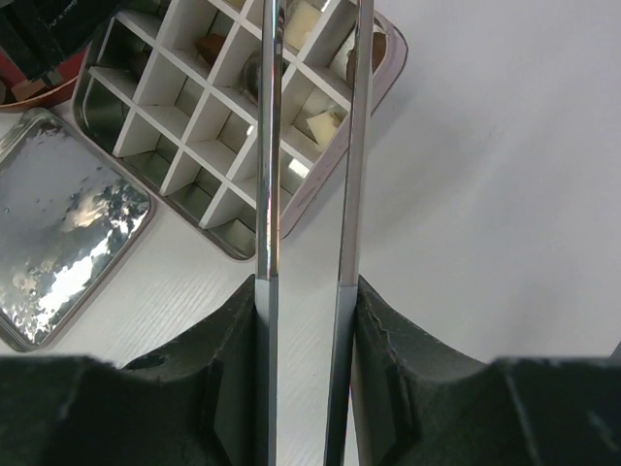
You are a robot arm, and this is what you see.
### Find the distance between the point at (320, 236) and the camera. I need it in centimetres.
36.4cm or so.

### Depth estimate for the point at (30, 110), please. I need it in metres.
Maybe 0.426m.

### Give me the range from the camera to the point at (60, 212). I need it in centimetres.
40.3cm from the camera.

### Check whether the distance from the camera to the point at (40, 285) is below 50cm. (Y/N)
Y

